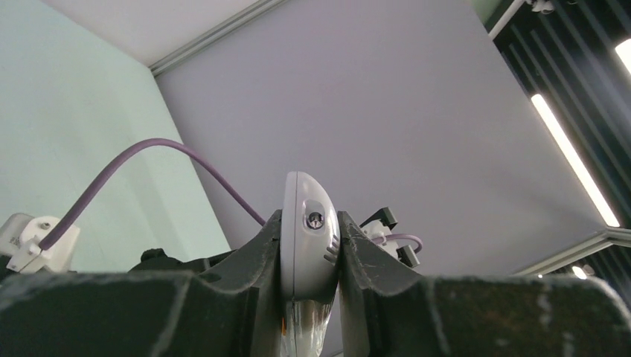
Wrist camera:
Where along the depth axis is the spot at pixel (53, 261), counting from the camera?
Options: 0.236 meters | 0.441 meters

0.236 meters

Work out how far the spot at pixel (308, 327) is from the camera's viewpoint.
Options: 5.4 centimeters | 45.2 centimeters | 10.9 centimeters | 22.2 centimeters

10.9 centimeters

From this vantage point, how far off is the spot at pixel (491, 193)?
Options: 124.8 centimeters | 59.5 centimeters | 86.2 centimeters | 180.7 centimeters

86.2 centimeters

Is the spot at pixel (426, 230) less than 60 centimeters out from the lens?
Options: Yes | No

No

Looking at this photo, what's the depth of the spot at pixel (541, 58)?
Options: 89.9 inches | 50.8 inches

89.9 inches

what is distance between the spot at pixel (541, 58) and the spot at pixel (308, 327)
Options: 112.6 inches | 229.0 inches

112.6 inches

